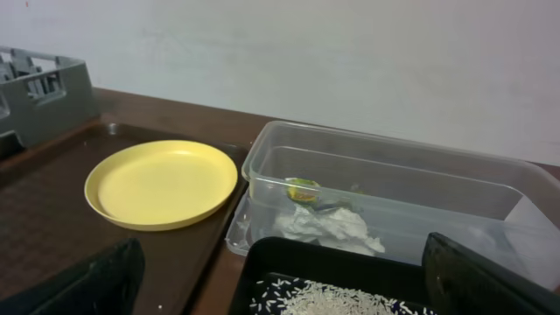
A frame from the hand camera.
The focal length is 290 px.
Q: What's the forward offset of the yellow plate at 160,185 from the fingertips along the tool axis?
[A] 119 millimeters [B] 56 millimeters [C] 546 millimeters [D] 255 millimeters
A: D
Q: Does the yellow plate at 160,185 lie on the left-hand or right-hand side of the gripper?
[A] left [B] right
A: A
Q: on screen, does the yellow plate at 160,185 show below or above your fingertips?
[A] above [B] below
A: A
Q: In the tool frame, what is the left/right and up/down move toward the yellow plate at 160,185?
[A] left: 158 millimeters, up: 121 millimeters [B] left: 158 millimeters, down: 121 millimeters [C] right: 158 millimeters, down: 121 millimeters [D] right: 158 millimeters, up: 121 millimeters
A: B
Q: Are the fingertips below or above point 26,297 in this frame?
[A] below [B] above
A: B
